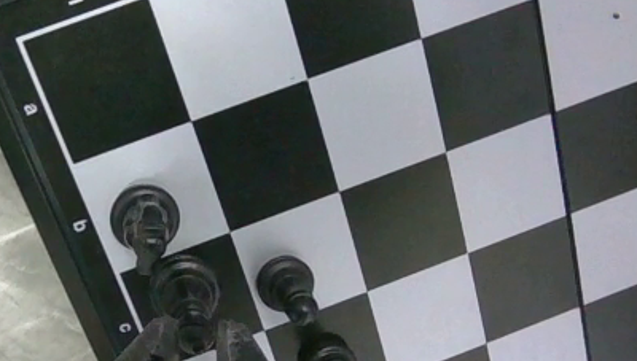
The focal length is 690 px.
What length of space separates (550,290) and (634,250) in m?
0.029

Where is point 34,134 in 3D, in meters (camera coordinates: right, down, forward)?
(-0.070, -0.012, 0.165)

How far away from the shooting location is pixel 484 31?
192 mm

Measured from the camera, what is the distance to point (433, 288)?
207 mm

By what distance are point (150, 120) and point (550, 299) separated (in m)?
0.133

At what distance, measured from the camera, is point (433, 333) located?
211 mm

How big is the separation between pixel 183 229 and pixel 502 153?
0.091 metres

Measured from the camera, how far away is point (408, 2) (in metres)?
0.184

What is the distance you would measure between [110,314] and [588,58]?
0.148m

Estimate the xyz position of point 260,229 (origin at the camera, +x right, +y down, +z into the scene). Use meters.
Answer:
(-0.016, 0.014, 0.187)

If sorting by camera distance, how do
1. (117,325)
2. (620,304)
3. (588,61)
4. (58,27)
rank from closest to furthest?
1. (58,27)
2. (117,325)
3. (588,61)
4. (620,304)

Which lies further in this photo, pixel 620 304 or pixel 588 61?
pixel 620 304

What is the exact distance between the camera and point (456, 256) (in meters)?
0.206

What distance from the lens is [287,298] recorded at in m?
0.180

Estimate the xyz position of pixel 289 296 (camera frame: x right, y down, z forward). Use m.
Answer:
(-0.008, 0.031, 0.181)

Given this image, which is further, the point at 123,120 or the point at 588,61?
the point at 588,61

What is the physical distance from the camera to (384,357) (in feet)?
0.683

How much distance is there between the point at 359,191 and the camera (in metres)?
0.193

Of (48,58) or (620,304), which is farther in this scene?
(620,304)

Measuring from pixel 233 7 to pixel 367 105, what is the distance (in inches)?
1.70

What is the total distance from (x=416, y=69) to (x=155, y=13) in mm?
69

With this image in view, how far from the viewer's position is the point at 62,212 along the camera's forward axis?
0.562 ft

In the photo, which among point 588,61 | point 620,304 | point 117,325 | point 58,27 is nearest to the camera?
point 58,27
